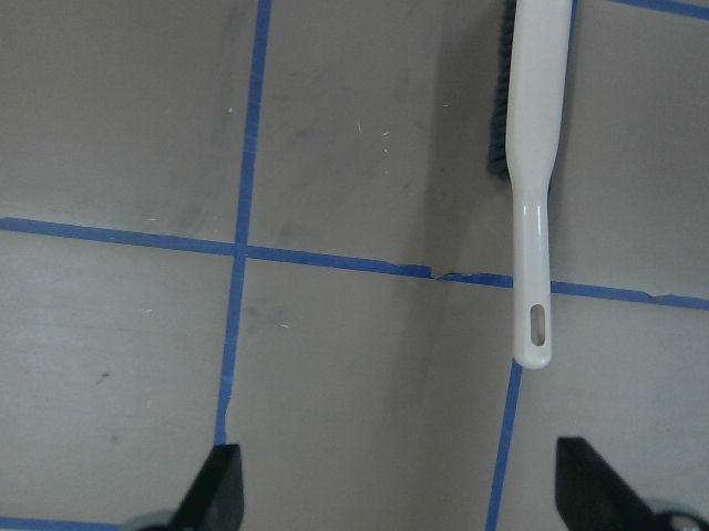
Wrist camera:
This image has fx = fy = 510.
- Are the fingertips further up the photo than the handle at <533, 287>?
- No.
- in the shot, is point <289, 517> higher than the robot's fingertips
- No.
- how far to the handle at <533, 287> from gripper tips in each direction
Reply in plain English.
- Move the gripper 10.5 centimeters to the right, 2.5 centimeters up and 19.0 centimeters forward.
